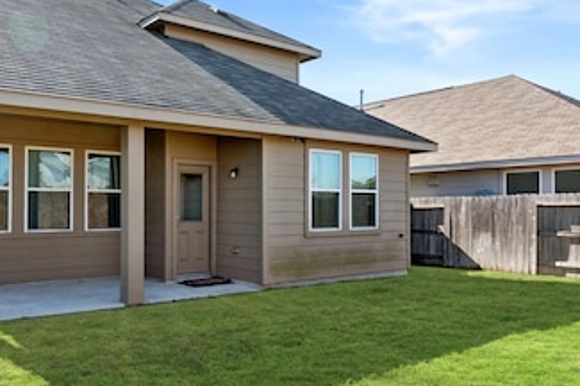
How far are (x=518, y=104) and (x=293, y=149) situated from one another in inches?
462

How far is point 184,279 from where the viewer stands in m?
8.87

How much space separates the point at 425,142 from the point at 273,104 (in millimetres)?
3620

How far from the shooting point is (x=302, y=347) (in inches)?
200

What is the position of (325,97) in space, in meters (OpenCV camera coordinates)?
(0.70, -2.11, 11.90)

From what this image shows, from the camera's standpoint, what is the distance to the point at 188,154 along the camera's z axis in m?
9.14

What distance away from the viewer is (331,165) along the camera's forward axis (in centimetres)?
998

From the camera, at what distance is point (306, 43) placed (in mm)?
13752

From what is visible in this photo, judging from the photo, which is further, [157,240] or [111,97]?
[157,240]

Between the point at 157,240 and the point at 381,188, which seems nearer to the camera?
the point at 157,240

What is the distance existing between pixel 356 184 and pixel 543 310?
3.87 m

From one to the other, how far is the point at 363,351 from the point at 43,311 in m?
3.88

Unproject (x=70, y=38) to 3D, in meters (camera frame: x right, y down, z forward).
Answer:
(-3.67, -2.60, 8.16)

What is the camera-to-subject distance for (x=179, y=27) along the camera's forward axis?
1104 cm

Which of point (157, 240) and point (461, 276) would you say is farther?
point (461, 276)

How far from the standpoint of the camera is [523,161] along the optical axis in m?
15.7

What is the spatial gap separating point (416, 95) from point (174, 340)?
19.2 m

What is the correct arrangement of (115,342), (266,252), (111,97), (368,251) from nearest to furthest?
(115,342), (111,97), (266,252), (368,251)

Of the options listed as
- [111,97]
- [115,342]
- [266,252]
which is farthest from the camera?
[266,252]

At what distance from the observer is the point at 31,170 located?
7968 mm

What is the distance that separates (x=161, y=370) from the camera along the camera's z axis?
410 centimetres

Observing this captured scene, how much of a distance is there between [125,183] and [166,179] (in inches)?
85.6

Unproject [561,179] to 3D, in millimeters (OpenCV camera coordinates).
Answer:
(7138, -333, 15849)
